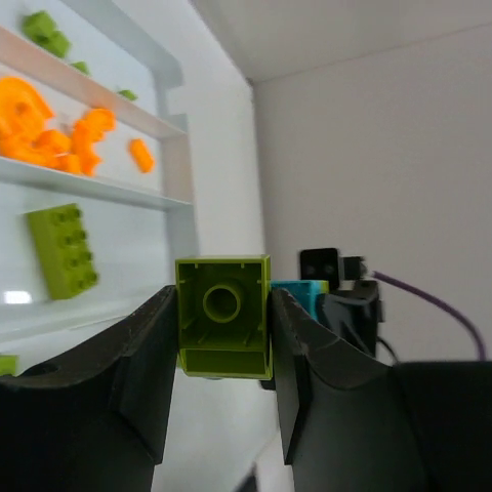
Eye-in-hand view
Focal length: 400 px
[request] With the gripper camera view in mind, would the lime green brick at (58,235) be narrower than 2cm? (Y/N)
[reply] N
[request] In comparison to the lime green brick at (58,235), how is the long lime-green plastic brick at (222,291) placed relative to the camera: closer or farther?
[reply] closer
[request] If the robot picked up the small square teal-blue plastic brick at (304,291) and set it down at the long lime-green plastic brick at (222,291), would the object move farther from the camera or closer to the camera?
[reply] closer
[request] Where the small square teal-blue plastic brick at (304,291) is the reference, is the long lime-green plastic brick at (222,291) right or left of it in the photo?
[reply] left
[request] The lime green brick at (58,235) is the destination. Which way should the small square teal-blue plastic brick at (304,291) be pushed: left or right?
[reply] left
